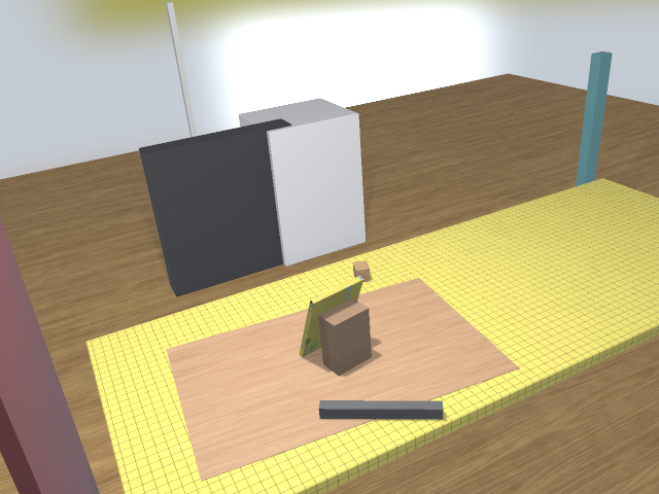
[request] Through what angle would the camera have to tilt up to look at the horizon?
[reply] 27 degrees.
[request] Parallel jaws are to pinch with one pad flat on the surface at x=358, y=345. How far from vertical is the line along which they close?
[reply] 90 degrees.
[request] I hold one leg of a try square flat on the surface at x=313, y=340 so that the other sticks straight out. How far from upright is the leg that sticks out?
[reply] 69 degrees.
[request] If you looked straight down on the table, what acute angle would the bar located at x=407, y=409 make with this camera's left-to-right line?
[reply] 5 degrees.
